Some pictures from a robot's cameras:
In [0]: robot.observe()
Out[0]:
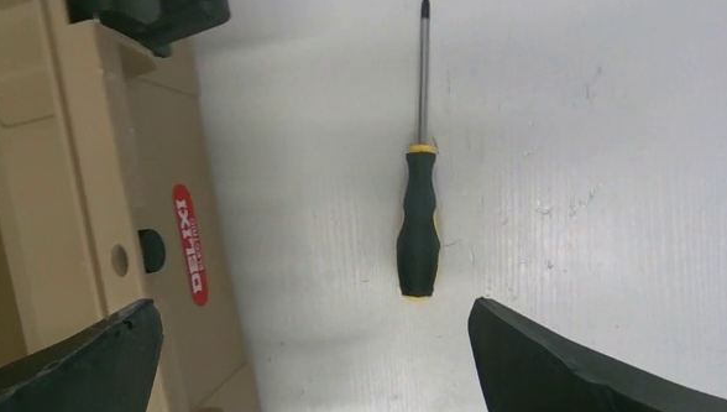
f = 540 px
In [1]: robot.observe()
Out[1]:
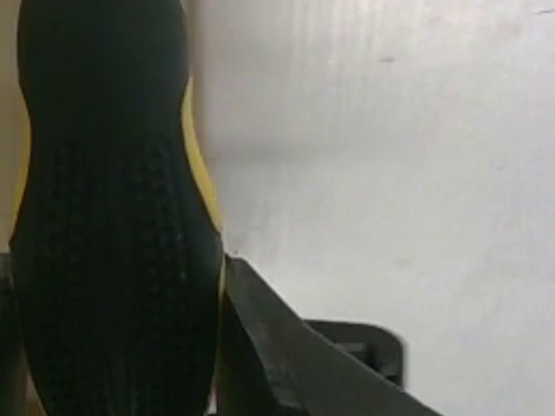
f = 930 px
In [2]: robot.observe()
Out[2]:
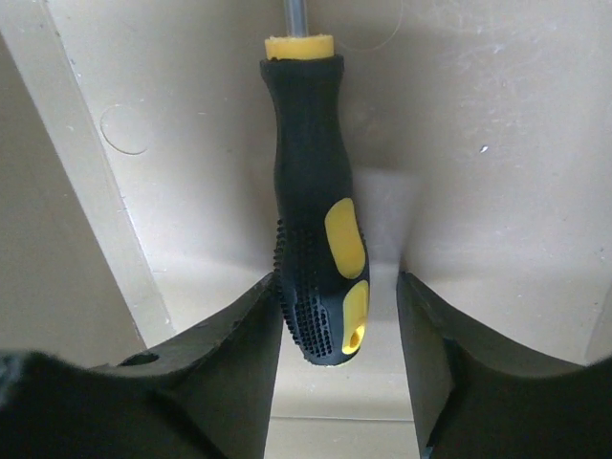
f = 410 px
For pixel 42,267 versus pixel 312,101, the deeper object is pixel 42,267.
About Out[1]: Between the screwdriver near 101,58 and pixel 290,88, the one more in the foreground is the screwdriver near 101,58.
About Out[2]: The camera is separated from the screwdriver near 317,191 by 110 mm.
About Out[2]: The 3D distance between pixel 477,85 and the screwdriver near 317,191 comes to 52 mm.
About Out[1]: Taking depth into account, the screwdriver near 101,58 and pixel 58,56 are 5 mm apart.
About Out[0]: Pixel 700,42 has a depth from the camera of 347 mm.
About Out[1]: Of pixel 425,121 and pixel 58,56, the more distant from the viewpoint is pixel 425,121.
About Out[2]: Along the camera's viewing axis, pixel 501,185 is 122 mm out.
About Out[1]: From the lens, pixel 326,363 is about 97 mm away.
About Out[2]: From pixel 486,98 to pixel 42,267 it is 136 mm.
